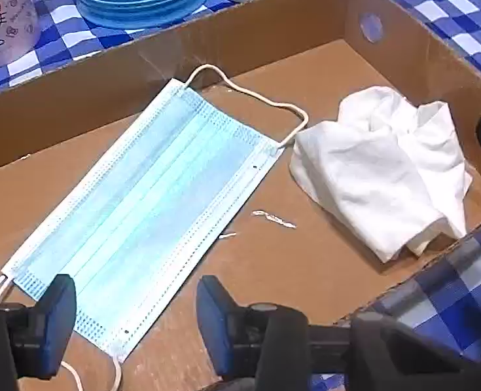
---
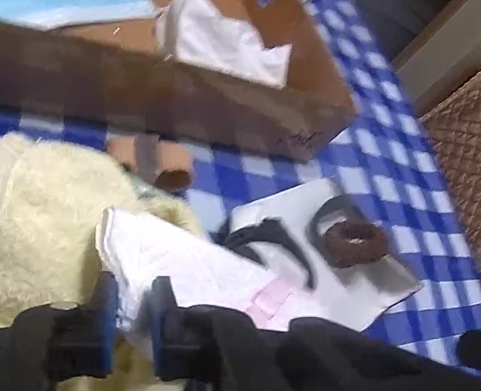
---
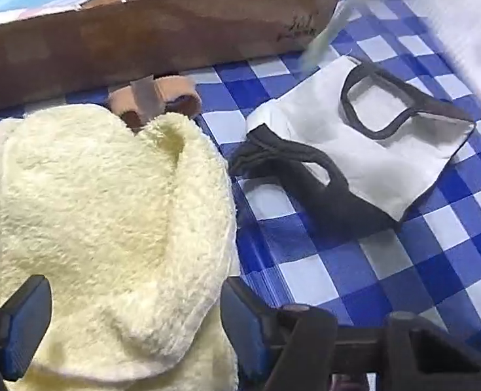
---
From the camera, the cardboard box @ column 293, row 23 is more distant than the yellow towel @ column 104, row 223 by 14.7 centimeters.
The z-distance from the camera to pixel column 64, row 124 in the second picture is 27.6 centimeters.
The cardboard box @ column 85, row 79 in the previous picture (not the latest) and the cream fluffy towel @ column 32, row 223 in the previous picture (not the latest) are 11.0 centimeters apart.
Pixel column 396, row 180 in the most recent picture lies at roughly 28.5 centimeters from the camera.
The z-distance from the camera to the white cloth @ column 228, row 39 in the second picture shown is 35.2 centimeters.
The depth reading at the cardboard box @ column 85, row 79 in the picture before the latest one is 25.4 centimeters.
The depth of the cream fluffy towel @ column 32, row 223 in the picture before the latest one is 17.4 centimeters.
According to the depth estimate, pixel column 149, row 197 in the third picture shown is 20.1 centimeters from the camera.
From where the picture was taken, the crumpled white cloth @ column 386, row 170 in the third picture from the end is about 27.5 centimeters away.
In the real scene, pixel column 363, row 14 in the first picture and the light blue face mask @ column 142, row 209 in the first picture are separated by 22.9 centimeters, point to point.
